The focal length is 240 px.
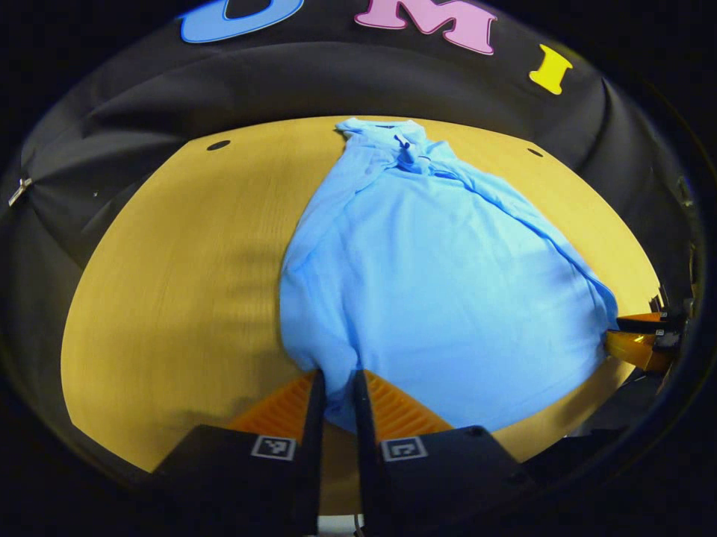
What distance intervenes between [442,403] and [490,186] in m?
0.284

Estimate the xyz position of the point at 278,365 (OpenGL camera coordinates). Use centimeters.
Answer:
(-4.9, -6.9, -13.2)

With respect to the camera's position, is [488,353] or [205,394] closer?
[205,394]

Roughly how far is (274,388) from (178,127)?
0.641 metres

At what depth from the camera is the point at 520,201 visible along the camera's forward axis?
0.248 metres

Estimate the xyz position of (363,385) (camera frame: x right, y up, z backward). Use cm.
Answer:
(0.4, -7.0, -11.3)

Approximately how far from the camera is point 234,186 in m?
0.255

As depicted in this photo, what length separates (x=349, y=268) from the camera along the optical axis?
17.8cm

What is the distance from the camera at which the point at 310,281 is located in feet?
0.554

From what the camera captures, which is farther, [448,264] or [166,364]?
[448,264]

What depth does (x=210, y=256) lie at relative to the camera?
0.184 m

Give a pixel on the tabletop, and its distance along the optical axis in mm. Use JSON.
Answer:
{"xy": [179, 298], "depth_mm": 154}

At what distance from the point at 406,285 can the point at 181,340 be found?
17.5 cm

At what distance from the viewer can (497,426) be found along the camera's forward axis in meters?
0.103

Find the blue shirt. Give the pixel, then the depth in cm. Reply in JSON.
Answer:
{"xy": [433, 283], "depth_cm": 17.3}

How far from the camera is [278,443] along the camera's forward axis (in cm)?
5.7

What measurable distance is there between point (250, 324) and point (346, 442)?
4.26 inches

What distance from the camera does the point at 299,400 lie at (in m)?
0.097

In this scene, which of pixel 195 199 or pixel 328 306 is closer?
pixel 328 306
